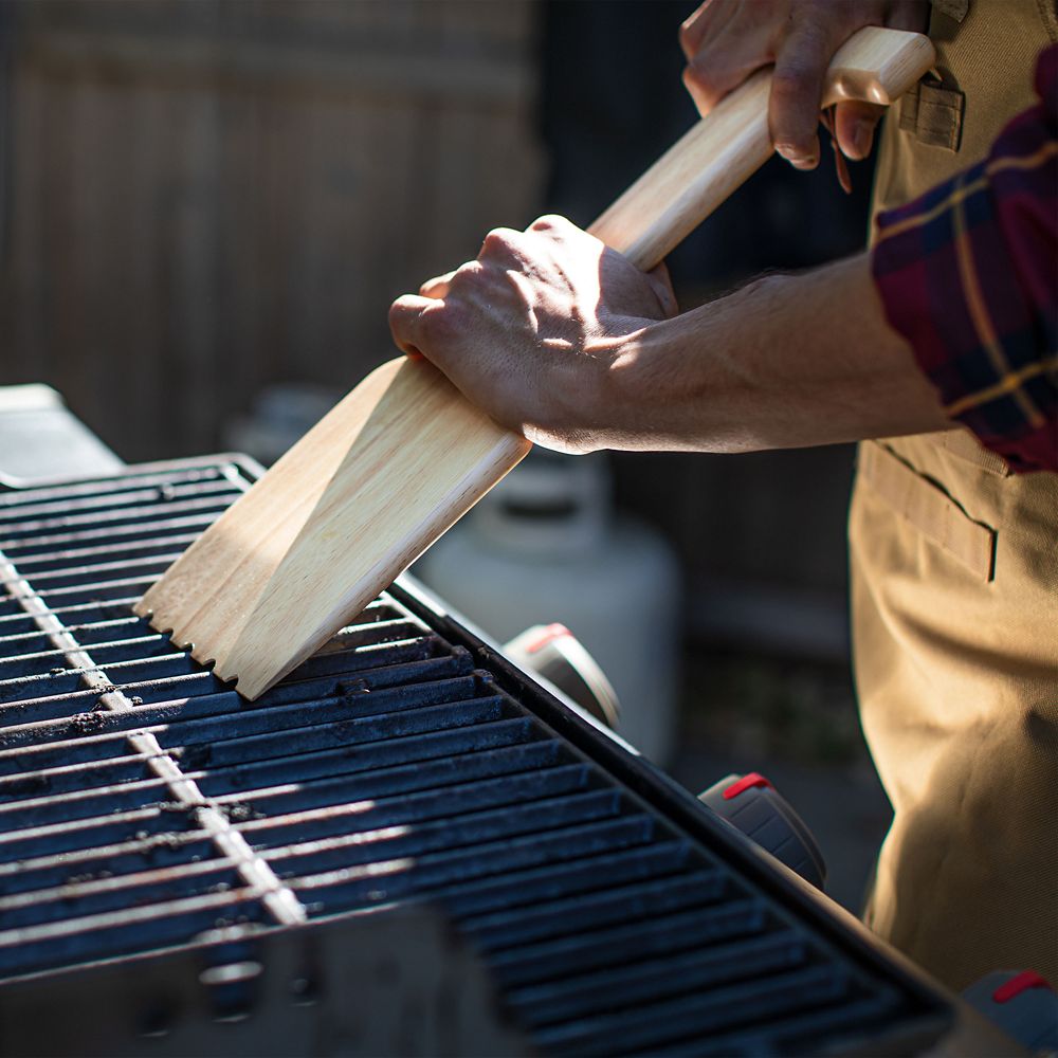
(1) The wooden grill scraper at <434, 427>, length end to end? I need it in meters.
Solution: about 0.52 m
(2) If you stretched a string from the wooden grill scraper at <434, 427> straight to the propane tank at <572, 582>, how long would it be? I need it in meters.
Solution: about 1.08 m
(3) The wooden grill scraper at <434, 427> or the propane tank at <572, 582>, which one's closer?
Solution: the wooden grill scraper
